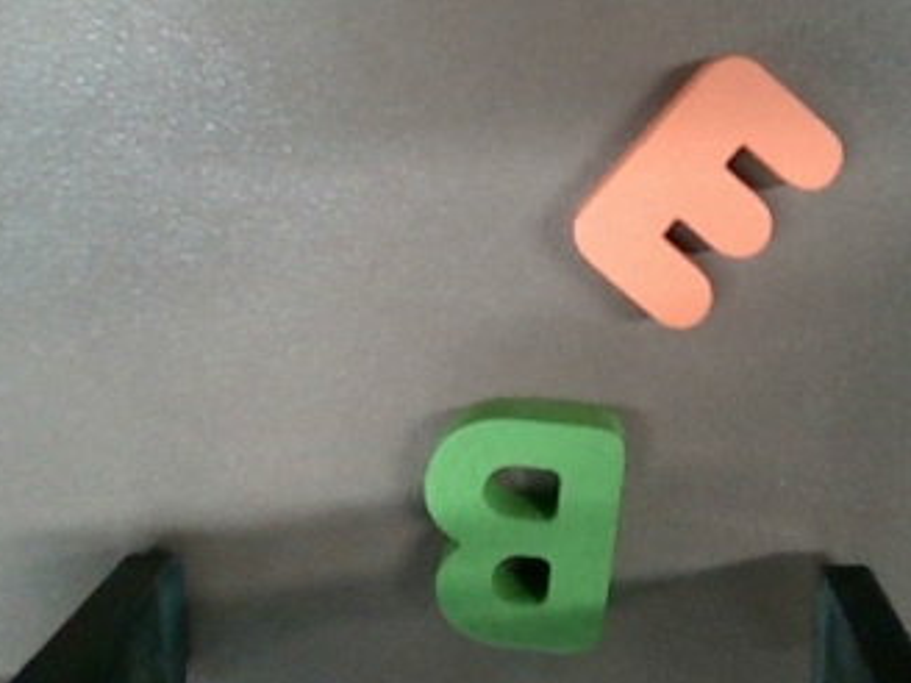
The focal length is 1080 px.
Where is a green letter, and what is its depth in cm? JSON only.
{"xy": [523, 573], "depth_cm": 14.8}
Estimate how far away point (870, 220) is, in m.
0.144
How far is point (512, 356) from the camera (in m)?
0.146
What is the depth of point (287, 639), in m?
0.151
